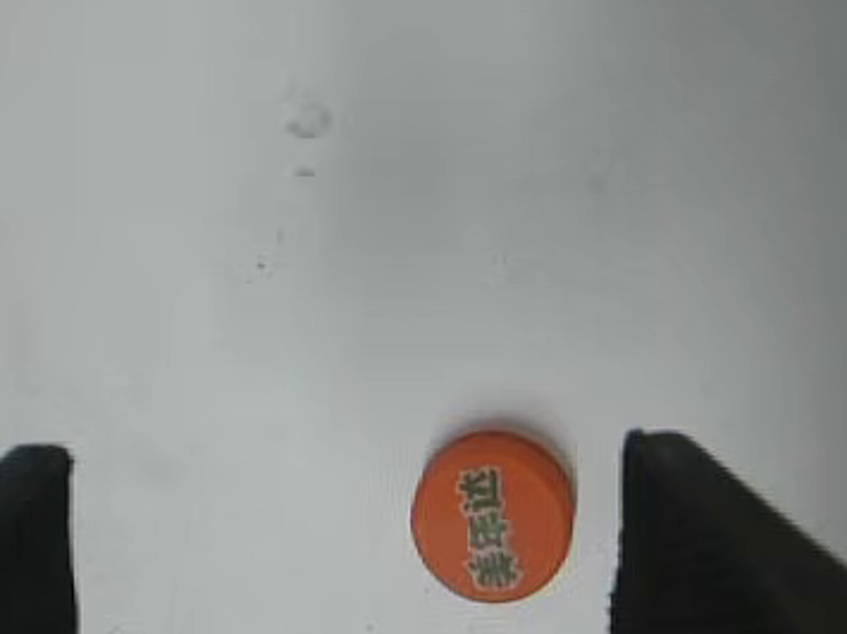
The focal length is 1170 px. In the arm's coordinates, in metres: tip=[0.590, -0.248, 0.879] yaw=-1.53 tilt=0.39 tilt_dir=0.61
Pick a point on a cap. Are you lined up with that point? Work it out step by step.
Cap: pixel (492, 513)
Where the gripper would land: (448, 371)
Error right in the image ≈ 0.009 m
Error up in the image ≈ -0.022 m
Image right, in the arm's axes = (cos(yaw), sin(yaw)) = (cos(-1.53), sin(-1.53)) = (0.041, -0.999)
Image up, in the arm's axes = (-sin(yaw), cos(yaw)) = (0.999, 0.041)
Move = error right * image right + error up * image up = 0.009 * (0.041, -0.999) + (-0.022) * (0.999, 0.041) = (-0.022, -0.010) m
Goal = tip + move = (0.590, -0.248) + (-0.022, -0.010) = (0.568, -0.258) m
Distance to move = sqrt((-0.022)^2 + (-0.010)^2) = 0.024 m
Lined up (within 0.02 m)? 0.024 >= 0.02, so no
